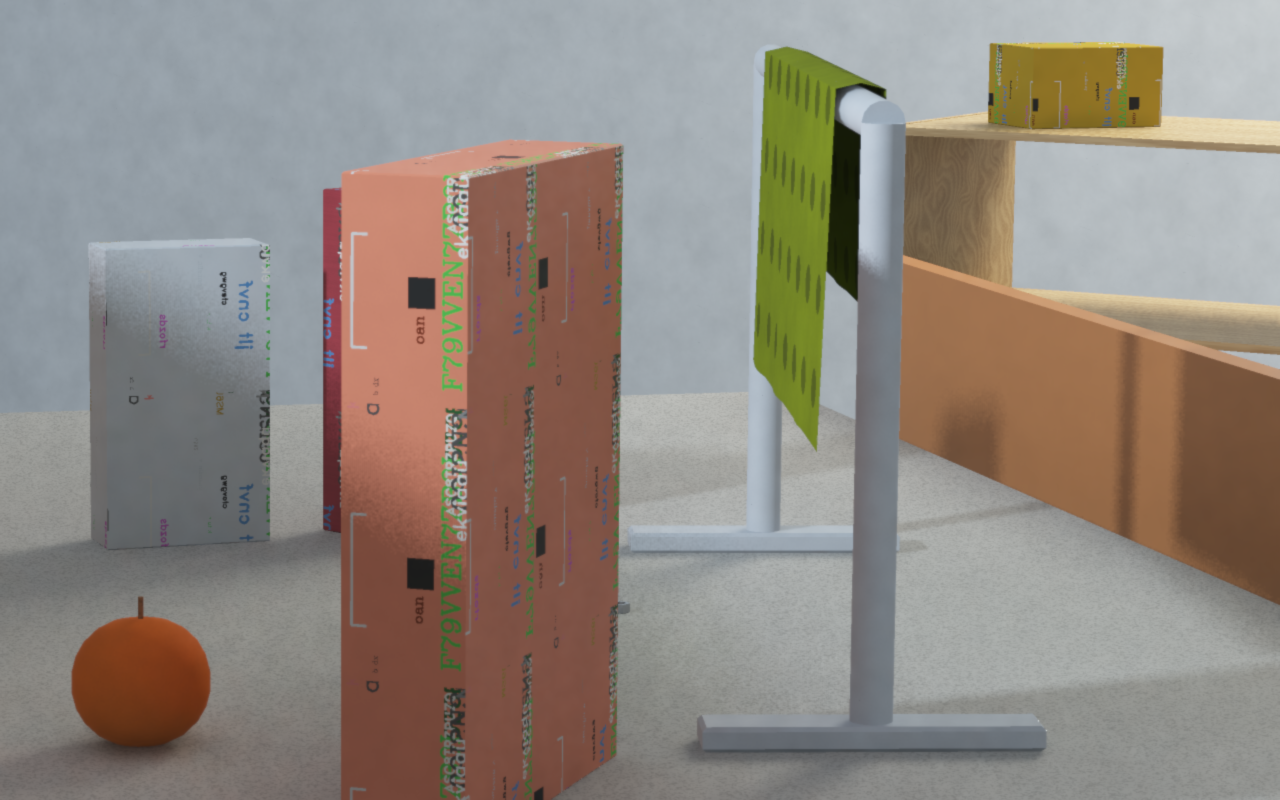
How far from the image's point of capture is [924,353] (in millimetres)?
2887

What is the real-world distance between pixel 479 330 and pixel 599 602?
210 mm

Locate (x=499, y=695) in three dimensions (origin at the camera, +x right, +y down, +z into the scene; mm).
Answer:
(-59, 124, 1619)

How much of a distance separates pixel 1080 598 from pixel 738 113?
319.7 centimetres

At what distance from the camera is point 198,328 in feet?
7.472

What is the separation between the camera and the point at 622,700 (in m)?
1.890

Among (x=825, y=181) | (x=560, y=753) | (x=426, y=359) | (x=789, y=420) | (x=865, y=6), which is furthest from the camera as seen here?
(x=865, y=6)

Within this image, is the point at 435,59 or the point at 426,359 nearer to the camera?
the point at 426,359

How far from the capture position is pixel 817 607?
6.986 feet

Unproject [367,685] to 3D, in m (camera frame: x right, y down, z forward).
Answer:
(-0.112, 0.118, 1.593)

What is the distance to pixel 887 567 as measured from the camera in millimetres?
1781

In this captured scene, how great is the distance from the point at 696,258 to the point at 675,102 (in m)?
0.218

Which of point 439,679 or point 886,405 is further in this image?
point 886,405

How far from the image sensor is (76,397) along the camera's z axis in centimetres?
591.7

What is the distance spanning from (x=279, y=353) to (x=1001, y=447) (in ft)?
10.150

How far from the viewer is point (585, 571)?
171.6 cm

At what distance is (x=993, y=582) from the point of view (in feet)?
7.247

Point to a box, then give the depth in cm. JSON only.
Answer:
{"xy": [179, 392], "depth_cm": 227.8}
